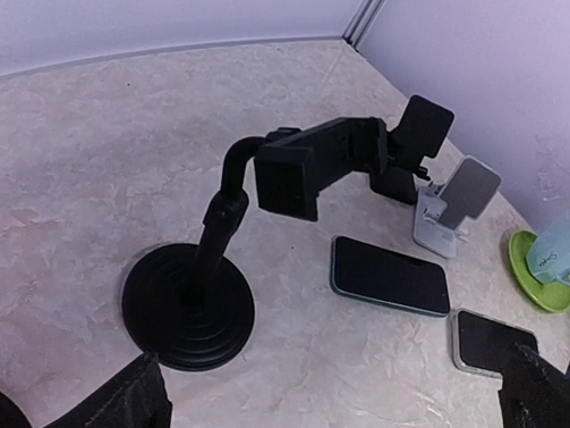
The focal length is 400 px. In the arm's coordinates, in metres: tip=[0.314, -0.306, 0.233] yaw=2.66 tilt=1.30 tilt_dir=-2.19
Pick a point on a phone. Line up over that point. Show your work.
Phone: at (371, 274)
Going straight down, the gripper lands: below the picture
Gap right in the picture ≈ 0.151 m
Gap up in the picture ≈ 0.200 m
Picture right, in the arm's axes = (cos(yaw), sin(yaw)) = (cos(2.66), sin(2.66)) = (-0.886, 0.463)
Picture up, in the arm's axes = (-sin(yaw), cos(yaw)) = (-0.463, -0.886)
Move = gap right × picture right + gap up × picture up = 0.151 × (-0.886, 0.463) + 0.200 × (-0.463, -0.886) = (-0.226, -0.107) m
Target = tip + move = (0.314, -0.306) + (-0.226, -0.107) = (0.088, -0.413) m
Length of the move = √((-0.226)² + (-0.107)²) = 0.250 m
Lined up to begin with (within 0.02 m)? 0.250 ≥ 0.02, so no
